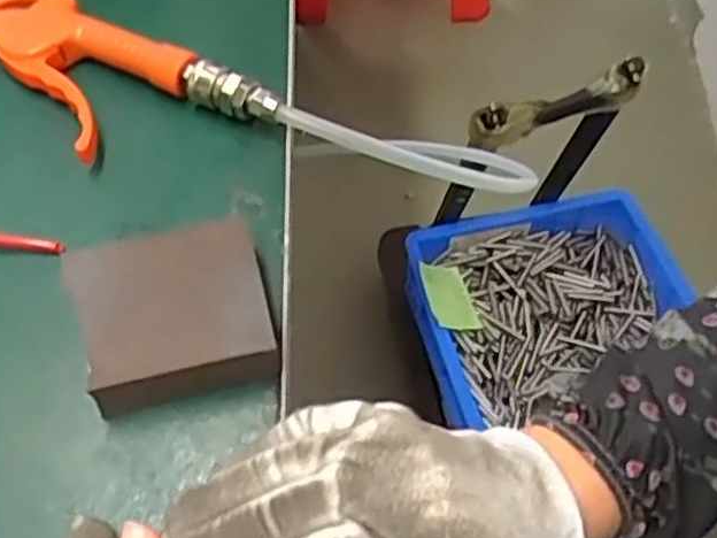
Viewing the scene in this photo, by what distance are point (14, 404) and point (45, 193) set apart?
5.21 inches

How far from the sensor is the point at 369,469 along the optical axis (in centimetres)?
27.3

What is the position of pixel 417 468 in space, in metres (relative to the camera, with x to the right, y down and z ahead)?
(0.019, 0.066, 0.272)

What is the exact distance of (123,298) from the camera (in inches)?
12.87

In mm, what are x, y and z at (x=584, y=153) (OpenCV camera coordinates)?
(270, -139, 994)

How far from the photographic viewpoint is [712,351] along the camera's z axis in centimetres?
33.5

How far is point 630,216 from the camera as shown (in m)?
1.09

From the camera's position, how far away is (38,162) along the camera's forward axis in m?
0.42

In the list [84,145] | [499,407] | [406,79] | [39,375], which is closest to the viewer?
[39,375]

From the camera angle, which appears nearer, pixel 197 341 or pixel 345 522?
pixel 345 522

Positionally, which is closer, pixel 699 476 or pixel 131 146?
pixel 699 476

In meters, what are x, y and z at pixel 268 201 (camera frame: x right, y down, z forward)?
(-0.044, -0.032, 0.388)

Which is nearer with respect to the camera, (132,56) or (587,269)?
(132,56)

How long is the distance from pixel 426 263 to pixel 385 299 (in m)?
0.19

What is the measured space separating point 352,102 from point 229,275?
4.412 ft

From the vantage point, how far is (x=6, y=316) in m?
0.35

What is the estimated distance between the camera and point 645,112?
60.72 inches

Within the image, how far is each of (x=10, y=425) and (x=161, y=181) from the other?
14.5cm

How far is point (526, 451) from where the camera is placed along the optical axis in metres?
0.31

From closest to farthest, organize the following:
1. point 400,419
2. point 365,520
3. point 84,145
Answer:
point 365,520, point 400,419, point 84,145

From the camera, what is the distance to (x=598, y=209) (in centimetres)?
111.4

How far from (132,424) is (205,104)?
0.567ft

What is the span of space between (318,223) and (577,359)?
1.356ft
